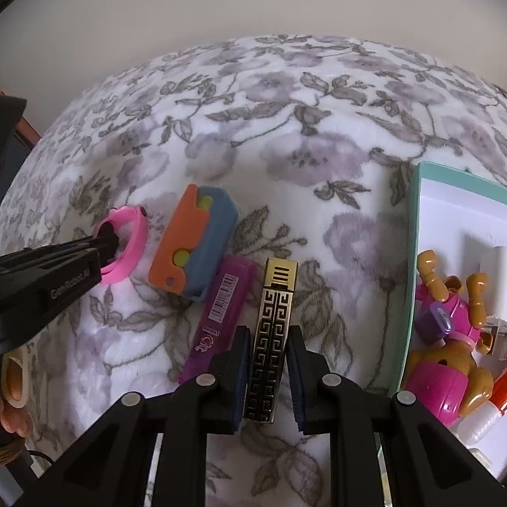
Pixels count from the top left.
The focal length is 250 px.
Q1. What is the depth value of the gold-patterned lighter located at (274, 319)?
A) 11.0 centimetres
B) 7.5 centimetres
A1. A

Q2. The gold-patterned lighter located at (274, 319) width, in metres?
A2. 0.014 metres

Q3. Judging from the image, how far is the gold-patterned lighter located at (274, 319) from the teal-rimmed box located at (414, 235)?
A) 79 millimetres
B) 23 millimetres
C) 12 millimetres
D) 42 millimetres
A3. A

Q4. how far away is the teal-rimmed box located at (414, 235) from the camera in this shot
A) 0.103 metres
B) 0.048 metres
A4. A

